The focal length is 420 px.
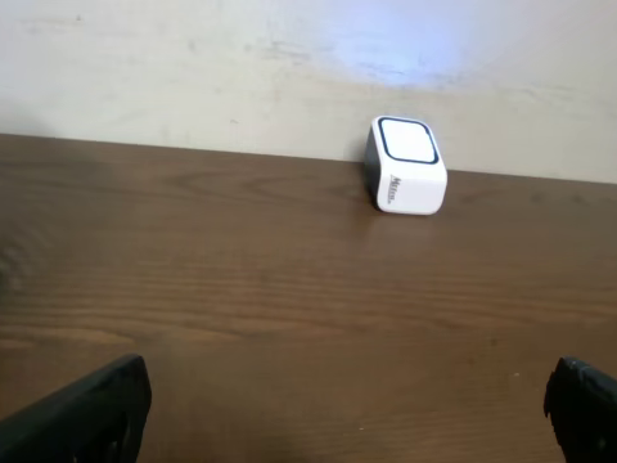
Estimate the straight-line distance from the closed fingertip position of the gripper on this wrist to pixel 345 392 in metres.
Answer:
0.21

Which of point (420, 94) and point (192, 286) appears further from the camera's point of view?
point (420, 94)

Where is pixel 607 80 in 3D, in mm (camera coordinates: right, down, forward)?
(476, -241, 620)

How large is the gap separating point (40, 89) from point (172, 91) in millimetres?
150

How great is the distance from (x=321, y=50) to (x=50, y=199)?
359 millimetres

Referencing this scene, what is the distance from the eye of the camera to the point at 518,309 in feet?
1.29

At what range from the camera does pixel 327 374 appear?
0.30 meters

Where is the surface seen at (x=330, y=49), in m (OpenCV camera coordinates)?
(0.030, -0.238, 0.545)

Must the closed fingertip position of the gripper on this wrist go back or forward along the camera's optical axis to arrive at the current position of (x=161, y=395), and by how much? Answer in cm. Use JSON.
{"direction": "forward", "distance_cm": 17.9}

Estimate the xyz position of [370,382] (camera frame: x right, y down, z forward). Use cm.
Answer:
(4.6, 11.1, 30.1)

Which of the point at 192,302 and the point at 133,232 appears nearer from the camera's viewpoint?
the point at 192,302

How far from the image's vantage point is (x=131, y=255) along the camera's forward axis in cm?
38.7

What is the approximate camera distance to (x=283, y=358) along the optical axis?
311 mm

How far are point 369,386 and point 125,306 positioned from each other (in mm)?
196

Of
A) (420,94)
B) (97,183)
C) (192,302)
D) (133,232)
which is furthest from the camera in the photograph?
(420,94)

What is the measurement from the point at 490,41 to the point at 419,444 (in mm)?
539

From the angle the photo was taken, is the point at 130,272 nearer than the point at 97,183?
Yes

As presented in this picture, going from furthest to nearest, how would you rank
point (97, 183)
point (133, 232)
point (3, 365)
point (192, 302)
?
point (97, 183) > point (133, 232) > point (192, 302) > point (3, 365)

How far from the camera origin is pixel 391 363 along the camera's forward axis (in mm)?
319

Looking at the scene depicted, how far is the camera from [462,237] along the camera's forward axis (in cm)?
49.6

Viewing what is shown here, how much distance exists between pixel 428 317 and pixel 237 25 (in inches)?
16.08

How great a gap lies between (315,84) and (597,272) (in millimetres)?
431

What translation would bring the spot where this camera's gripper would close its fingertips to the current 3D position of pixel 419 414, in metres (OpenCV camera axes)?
(0.070, 0.094, 0.188)

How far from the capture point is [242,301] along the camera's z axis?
1.165 feet

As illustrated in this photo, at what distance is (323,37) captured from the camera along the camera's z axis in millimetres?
536

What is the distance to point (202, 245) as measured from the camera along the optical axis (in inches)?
16.29

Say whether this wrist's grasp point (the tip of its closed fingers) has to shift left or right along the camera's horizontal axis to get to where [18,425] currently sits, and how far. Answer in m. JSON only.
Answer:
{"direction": "left", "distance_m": 0.052}
